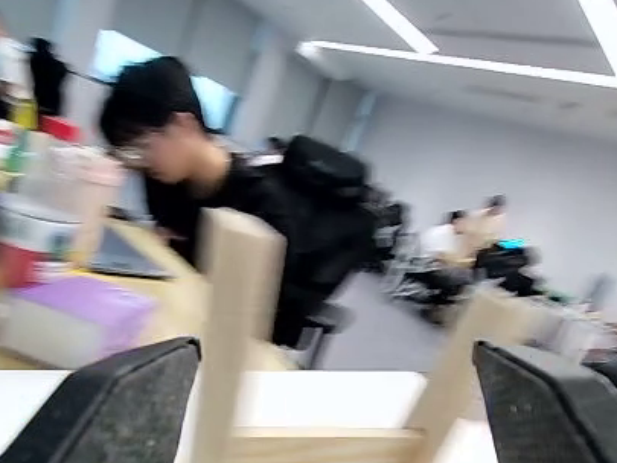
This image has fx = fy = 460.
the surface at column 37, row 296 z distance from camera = 45.1 cm
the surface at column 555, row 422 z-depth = 6.1 cm
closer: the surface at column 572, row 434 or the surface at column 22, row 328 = the surface at column 572, row 434
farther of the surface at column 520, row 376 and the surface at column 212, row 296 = the surface at column 212, row 296
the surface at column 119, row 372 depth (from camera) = 6.7 cm
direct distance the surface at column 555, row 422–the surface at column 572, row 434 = 0.4 cm
